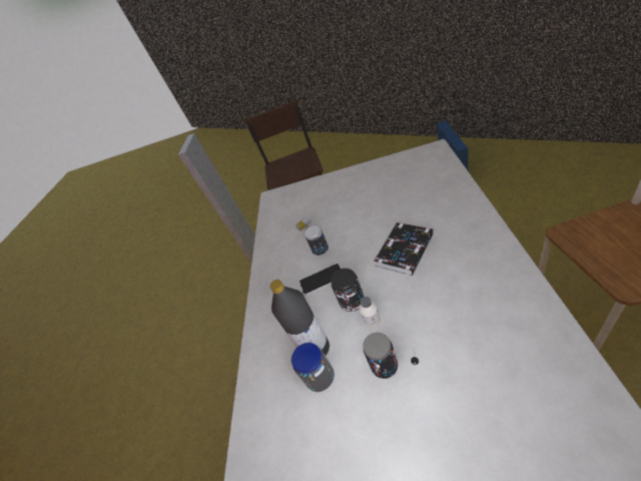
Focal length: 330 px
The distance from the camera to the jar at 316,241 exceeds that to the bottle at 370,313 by 10 in.
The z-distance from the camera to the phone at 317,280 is 45 in.
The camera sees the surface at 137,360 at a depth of 89 in.
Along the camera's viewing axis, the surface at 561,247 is 56 in out.
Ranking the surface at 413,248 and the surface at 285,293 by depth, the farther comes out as the surface at 413,248.
